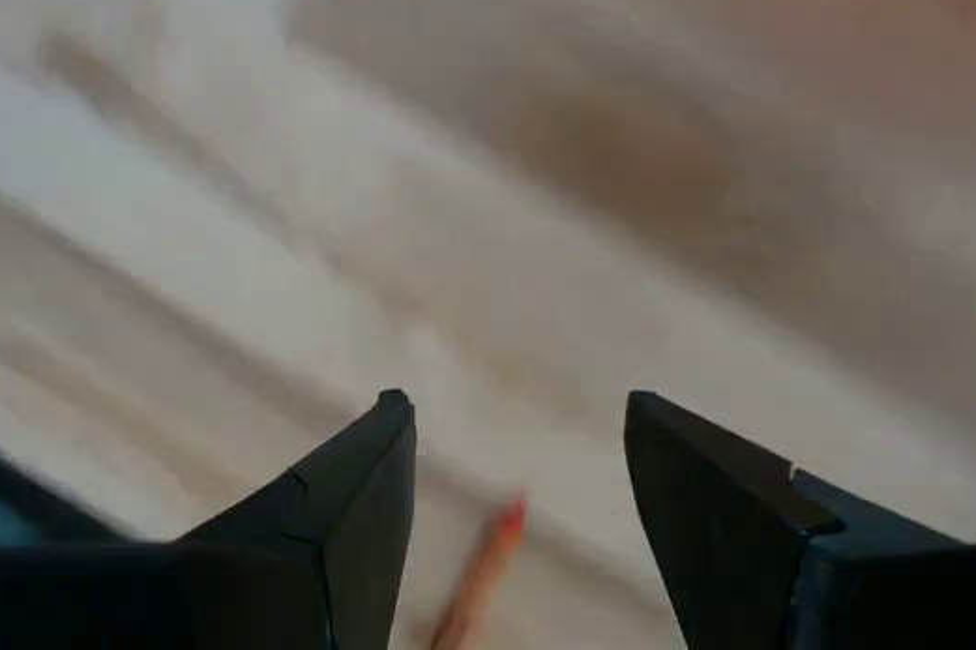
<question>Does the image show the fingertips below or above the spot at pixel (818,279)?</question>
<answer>Below.</answer>
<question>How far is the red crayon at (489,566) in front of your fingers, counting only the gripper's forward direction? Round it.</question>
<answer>0.06 m.</answer>
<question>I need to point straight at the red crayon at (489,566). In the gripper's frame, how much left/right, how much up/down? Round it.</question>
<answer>Left by 0.01 m, down by 0.10 m.</answer>
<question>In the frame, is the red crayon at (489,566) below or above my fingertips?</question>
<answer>Below.</answer>
